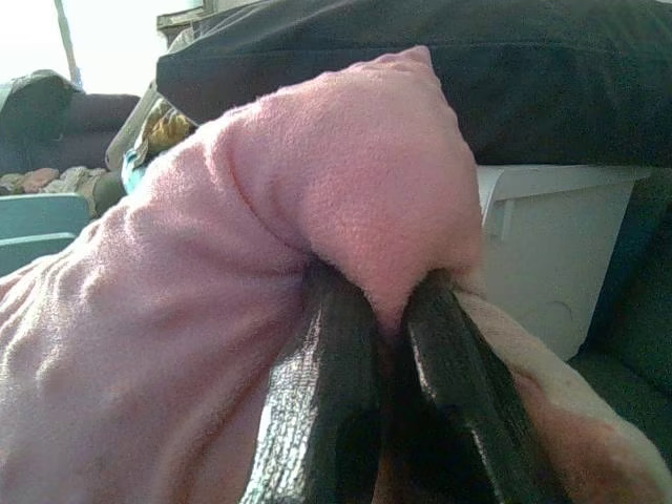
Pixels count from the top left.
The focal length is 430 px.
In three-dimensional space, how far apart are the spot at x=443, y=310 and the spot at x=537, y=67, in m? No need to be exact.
approximately 0.30 m
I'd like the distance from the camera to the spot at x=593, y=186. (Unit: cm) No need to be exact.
approximately 40 cm
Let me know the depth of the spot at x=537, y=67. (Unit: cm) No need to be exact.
approximately 30 cm
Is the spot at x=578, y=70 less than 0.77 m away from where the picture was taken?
yes
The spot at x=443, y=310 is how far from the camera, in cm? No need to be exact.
approximately 7 cm
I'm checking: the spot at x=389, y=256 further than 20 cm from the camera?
no
